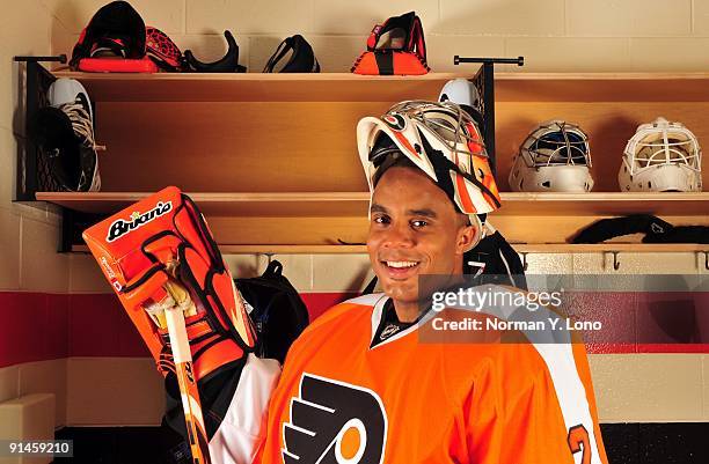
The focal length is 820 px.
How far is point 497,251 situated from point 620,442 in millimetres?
780

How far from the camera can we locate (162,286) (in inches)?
58.3

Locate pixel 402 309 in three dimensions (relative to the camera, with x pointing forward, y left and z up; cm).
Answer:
(141, -8, -13)

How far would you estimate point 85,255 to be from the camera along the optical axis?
2367mm

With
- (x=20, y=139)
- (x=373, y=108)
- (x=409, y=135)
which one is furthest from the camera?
(x=373, y=108)

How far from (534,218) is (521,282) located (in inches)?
16.4

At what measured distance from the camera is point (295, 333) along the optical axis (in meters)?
2.17

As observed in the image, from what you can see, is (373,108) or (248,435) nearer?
(248,435)

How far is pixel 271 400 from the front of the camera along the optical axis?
4.96ft

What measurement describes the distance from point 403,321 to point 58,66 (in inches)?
53.7

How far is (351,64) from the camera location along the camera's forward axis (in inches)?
95.6

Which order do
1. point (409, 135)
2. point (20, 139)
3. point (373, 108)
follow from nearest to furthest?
point (409, 135) → point (20, 139) → point (373, 108)

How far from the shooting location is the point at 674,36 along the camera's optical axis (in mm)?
2447

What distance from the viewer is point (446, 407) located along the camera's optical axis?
4.03 ft

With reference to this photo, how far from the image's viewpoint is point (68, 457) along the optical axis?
228 centimetres

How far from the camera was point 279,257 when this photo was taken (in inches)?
94.6

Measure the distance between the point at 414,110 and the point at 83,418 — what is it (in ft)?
4.99

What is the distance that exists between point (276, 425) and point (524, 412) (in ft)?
1.64

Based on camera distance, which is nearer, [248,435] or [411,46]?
[248,435]

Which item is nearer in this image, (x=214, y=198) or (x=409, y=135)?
(x=409, y=135)

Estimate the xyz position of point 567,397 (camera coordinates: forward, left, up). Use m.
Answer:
(1.18, -0.31, -0.24)

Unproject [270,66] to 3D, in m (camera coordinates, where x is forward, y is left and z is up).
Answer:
(2.23, 0.23, 0.45)

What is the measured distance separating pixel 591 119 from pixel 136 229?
1458 mm
